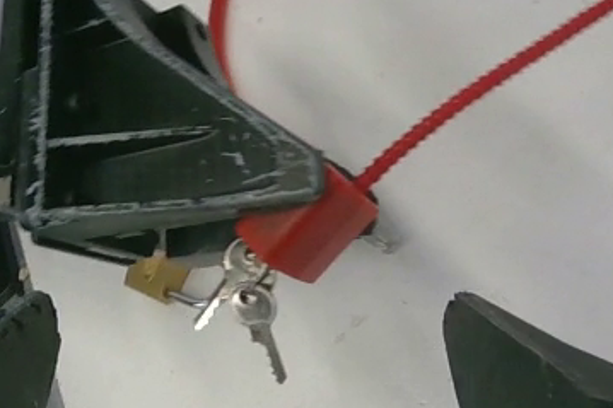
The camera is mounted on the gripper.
How far forward along the gripper's axis does the silver key at <253, 306> sit relative to the gripper's fingertips, in cm? Answer in JSON.
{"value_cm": 2.1}
How much do the fingers need to go left or right to get in line with the brass padlock, in cm? Answer in JSON. Positive means right.
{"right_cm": -6.6}
Compute the distance along the gripper's forward axis from the finger tips to the brass padlock. Give it in cm. Answer in JSON.
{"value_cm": 16.8}
